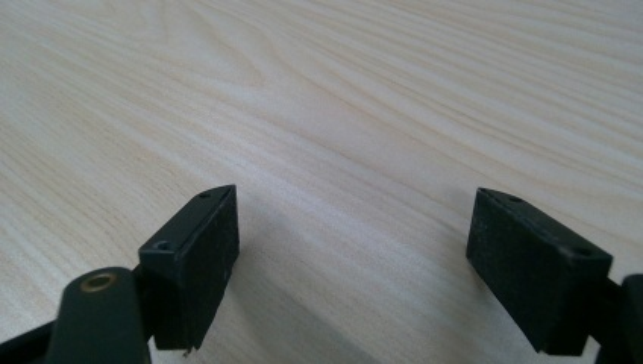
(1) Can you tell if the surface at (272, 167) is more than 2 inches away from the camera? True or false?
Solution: True
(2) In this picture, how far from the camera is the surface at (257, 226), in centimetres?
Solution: ~11.0 centimetres
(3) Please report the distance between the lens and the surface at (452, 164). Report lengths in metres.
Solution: ~0.122 metres
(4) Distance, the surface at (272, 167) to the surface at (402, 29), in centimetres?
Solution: ~9.6 centimetres
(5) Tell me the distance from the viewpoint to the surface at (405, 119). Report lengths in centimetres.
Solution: ~13.2 centimetres
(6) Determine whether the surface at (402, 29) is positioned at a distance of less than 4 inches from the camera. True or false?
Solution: False
